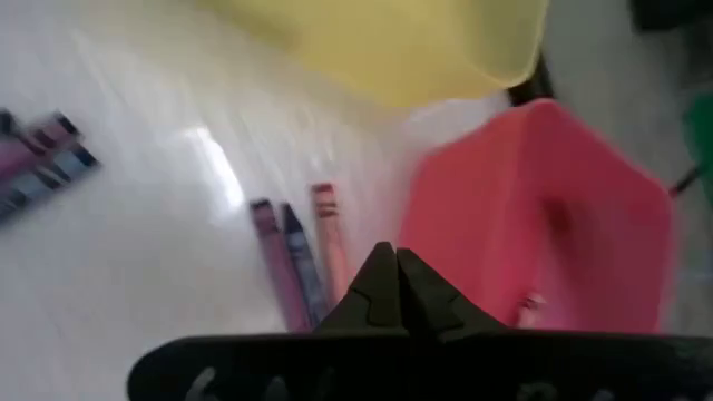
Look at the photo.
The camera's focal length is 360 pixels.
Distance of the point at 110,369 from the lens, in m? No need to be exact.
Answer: 0.14 meters
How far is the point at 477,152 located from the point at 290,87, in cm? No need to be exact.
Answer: 10 centimeters
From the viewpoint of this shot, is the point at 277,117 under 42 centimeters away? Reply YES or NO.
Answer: YES
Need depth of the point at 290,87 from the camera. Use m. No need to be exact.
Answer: 0.18 meters
